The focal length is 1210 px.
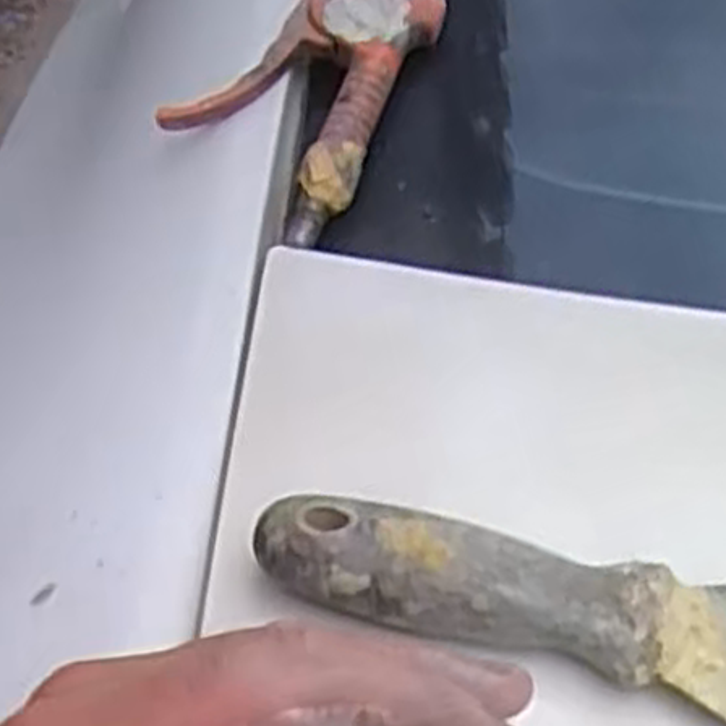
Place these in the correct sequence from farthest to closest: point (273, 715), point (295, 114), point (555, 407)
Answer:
point (295, 114) > point (555, 407) > point (273, 715)

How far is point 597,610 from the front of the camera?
308 millimetres

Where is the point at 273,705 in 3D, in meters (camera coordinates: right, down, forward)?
(-0.017, 0.063, 0.224)

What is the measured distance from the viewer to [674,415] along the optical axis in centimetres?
42.1

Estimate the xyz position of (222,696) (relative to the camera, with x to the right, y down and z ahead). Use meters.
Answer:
(-0.026, 0.061, 0.225)

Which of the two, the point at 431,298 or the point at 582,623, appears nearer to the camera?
the point at 582,623

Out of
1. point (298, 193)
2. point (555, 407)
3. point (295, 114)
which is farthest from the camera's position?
point (295, 114)

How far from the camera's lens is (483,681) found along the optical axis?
0.267m

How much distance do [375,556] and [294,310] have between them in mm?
150

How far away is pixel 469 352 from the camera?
17.21 inches

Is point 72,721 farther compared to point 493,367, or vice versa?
point 493,367

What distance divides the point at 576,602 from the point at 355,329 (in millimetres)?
160

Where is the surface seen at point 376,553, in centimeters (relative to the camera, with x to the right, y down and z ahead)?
(0.3, 5.0, 31.9)

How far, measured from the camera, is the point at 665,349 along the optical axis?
0.423m

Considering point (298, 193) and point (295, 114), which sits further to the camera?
point (295, 114)

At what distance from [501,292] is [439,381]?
3.9cm

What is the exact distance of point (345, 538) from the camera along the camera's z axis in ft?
1.056

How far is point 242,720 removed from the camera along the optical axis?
0.738ft

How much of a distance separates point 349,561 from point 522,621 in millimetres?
47

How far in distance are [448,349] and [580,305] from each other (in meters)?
0.049

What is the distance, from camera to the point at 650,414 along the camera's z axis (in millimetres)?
423

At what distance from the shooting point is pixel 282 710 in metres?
0.224

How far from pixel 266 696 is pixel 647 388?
0.235m
